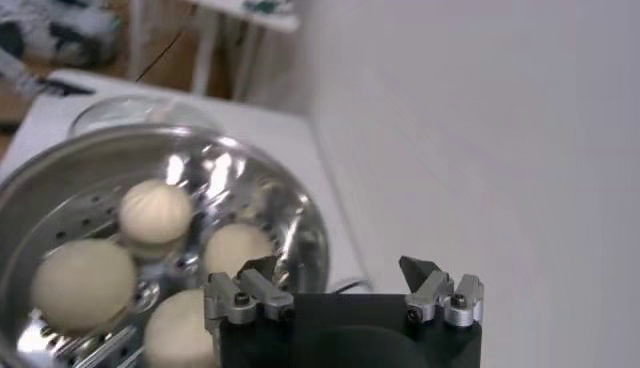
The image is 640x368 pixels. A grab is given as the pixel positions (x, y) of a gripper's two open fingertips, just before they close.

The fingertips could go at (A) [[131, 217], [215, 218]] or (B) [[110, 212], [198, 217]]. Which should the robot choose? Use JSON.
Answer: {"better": "B", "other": "finger_hits_object"}

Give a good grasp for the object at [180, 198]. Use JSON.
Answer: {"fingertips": [[109, 216], [198, 216]]}

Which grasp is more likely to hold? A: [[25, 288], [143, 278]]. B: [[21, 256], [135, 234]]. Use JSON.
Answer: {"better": "A", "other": "slips"}

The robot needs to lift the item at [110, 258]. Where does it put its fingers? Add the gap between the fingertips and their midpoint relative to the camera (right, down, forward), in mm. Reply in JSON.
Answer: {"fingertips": [[20, 305], [143, 268]], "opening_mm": 90, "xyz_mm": [-212, 90, 292]}

